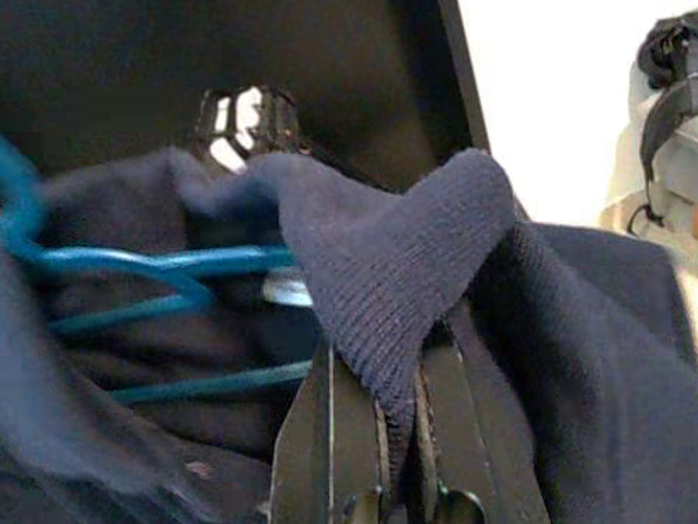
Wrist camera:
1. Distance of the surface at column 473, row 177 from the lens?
~9.1cm.
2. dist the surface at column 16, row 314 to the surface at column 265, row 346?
~4.9cm.
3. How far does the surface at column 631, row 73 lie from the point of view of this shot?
~108.2cm.
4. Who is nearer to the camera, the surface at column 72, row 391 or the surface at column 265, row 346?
The surface at column 72, row 391.
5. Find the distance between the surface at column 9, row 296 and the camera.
~9.6cm.
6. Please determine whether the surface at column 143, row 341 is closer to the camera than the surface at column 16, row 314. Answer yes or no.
No.
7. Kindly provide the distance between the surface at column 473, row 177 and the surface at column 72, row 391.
~7.4cm.
